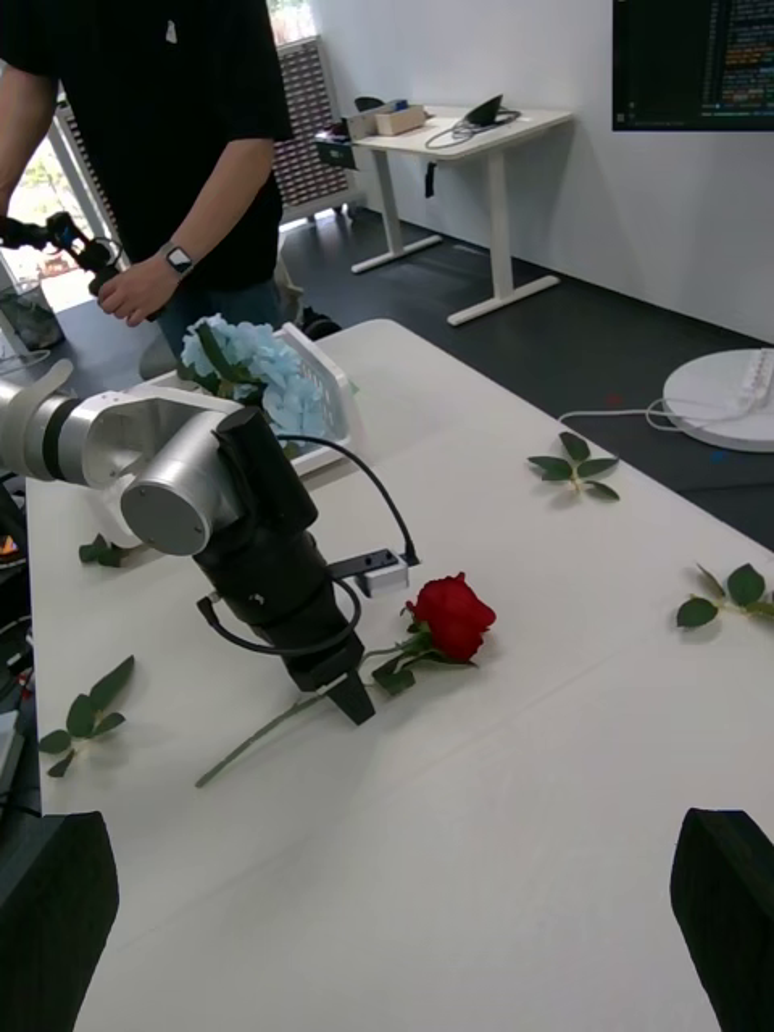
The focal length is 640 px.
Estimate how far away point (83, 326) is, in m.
4.038
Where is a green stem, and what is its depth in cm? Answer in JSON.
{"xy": [307, 703], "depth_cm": 60.0}
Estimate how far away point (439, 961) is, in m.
0.424
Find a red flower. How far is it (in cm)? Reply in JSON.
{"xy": [455, 618], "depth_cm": 58.2}
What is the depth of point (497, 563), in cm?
69.3
